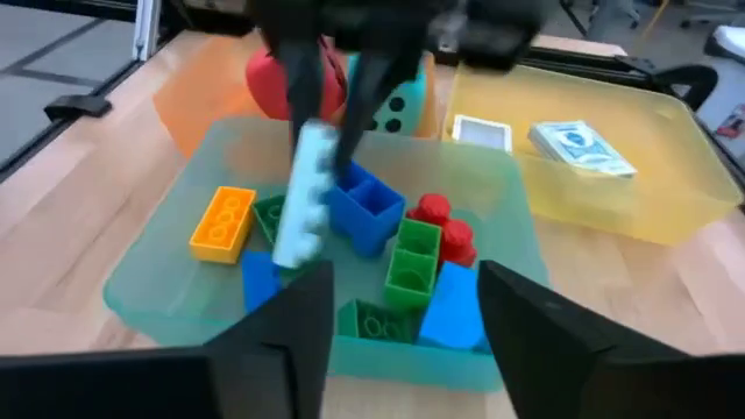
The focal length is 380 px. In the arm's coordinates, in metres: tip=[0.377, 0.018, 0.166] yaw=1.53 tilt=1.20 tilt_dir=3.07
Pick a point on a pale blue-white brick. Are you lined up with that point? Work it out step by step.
Pale blue-white brick: at (300, 199)
Where the gripper would land if it went straight down: below the picture
Error right in the picture ≈ -0.040 m
Error up in the picture ≈ 0.054 m
Picture right, in the arm's axes = (cos(yaw), sin(yaw)) = (cos(1.53), sin(1.53)) = (0.041, 0.999)
Picture up, in the arm's axes = (-sin(yaw), cos(yaw)) = (-0.999, 0.041)
Move = error right × picture right + error up × picture up = -0.040 × (0.041, 0.999) + 0.054 × (-0.999, 0.041) = (-0.056, -0.038) m
Goal = tip + move = (0.377, 0.018) + (-0.056, -0.038) = (0.321, -0.020) m
Length of the move = √((-0.056)² + (-0.038)²) = 0.068 m
Lined up (within 0.02 m)? 0.068 ≥ 0.02, so no
